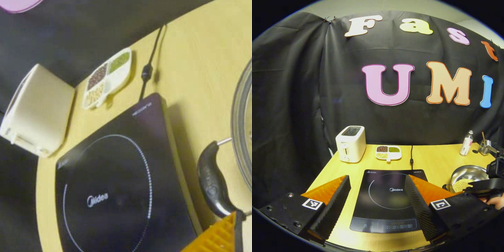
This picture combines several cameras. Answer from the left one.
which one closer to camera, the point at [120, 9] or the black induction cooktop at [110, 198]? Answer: The black induction cooktop at [110, 198]
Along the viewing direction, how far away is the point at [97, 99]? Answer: Approximately 0.519 m
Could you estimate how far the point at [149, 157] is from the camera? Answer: Approximately 0.265 m
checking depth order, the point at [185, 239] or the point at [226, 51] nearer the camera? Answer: The point at [185, 239]
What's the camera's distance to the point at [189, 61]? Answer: Approximately 0.387 m
